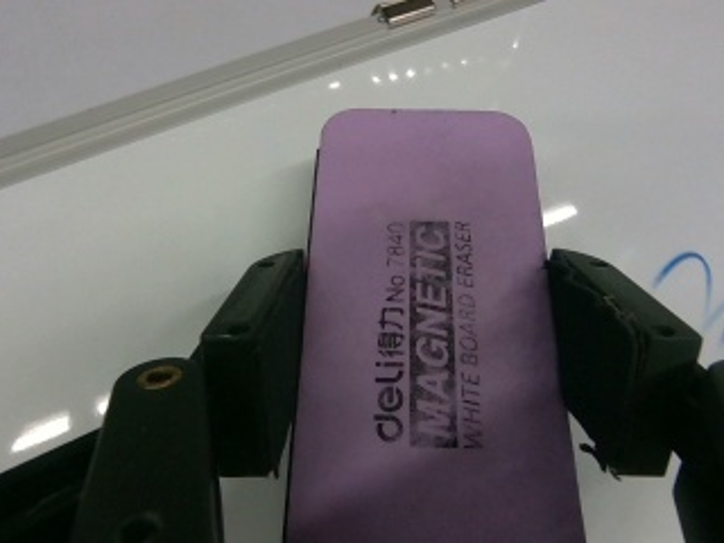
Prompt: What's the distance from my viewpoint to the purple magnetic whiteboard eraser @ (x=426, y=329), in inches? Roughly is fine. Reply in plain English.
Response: Seen from the camera, the purple magnetic whiteboard eraser @ (x=426, y=329) lies at a depth of 3 in.

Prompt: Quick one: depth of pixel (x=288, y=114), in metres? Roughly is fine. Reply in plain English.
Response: Pixel (x=288, y=114) appears at a camera distance of 0.15 m.

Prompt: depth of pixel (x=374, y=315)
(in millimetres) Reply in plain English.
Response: The range from the camera to pixel (x=374, y=315) is 85 mm.

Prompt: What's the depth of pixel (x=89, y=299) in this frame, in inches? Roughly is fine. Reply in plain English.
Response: The estimated depth of pixel (x=89, y=299) from the camera is 5 in.

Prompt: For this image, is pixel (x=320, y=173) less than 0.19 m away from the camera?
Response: yes

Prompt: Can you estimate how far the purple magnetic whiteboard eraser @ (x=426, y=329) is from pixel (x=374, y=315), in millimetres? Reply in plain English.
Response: A string stretched from pixel (x=374, y=315) to the purple magnetic whiteboard eraser @ (x=426, y=329) would measure 9 mm.

